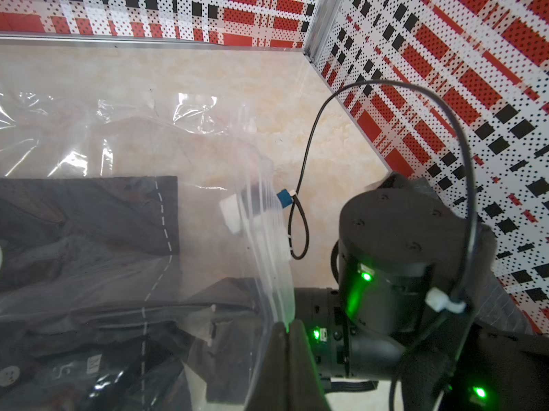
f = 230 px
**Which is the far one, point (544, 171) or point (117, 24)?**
Point (117, 24).

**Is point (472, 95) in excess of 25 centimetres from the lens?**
Yes.

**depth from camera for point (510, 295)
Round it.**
About 39 centimetres.

